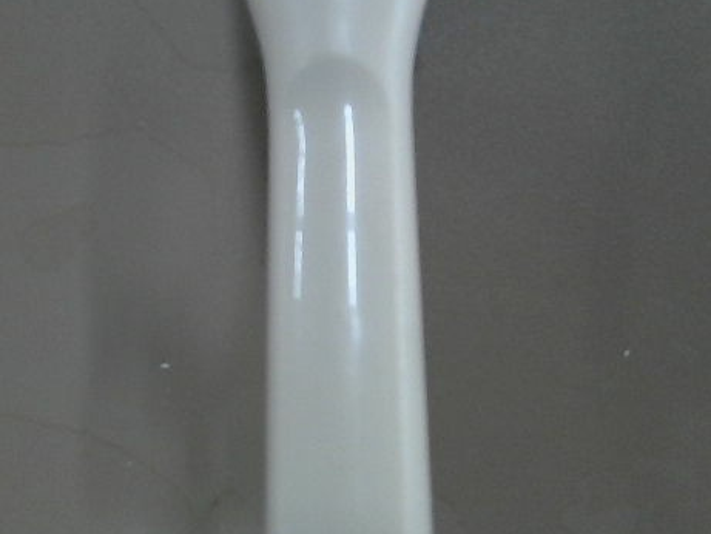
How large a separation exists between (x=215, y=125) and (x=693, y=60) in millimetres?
111

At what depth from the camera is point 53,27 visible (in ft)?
0.567

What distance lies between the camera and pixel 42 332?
0.177 metres

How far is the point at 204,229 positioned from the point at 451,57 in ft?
0.233

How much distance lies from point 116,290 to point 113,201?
2.2 centimetres

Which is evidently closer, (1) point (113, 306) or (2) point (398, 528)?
(2) point (398, 528)

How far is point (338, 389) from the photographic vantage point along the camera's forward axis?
129 mm

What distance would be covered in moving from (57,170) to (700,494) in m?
0.175

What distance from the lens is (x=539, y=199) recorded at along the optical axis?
17.0 cm

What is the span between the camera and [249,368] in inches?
6.90

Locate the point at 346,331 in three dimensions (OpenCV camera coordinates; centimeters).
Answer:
(-0.2, 1.2, 13.1)

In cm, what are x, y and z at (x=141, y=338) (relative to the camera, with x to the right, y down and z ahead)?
(-5.4, 1.8, 17.6)

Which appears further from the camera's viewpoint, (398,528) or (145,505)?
(145,505)

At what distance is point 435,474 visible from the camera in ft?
0.572

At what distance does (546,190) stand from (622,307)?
33 millimetres

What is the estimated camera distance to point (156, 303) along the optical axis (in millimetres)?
175

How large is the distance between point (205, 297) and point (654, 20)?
0.122 meters

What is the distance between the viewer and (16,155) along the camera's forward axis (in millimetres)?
175

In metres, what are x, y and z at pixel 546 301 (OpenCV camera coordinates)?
(0.045, 0.008, 0.171)

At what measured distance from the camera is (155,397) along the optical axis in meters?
0.177

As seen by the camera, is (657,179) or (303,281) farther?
(657,179)
